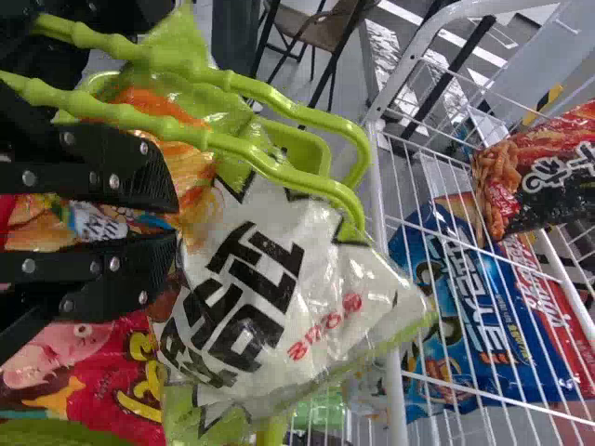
**Question:** I want to know how far the point at (525, 154) is from the camera. Report lengths in metres. Roughly is fine.
**Answer:** 0.43

**Question:** I want to know how far the point at (19, 311) is from the camera. Report lengths in metres. Roughly is fine.
**Answer:** 0.11

**Question:** I want to know how far the point at (558, 202) is from the camera. Report lengths in metres. Roughly is fine.
**Answer:** 0.39

**Question:** I want to know how far the point at (355, 386) is from the camera. Report lengths in metres. Roughly is fine.
**Answer:** 0.51

**Question:** I want to know how far the point at (561, 86) is from the camera. Report lengths in metres. Roughly is fine.
**Answer:** 1.95

**Question:** I want to know how far the point at (550, 218) is from the camera. Report lengths in metres. Roughly is fine.
**Answer:** 0.40

**Question:** How far is the point at (6, 333) from me, looking through this camera? Report lengths in metres. Roughly is fine.
**Answer:** 0.10

